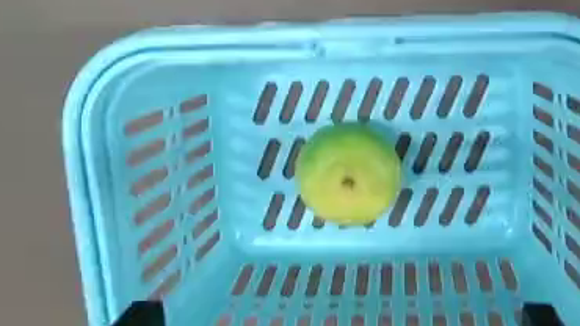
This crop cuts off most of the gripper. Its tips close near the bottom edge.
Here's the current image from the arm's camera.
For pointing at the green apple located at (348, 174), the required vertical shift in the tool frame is down.
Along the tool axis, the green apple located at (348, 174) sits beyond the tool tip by 11.4 inches.
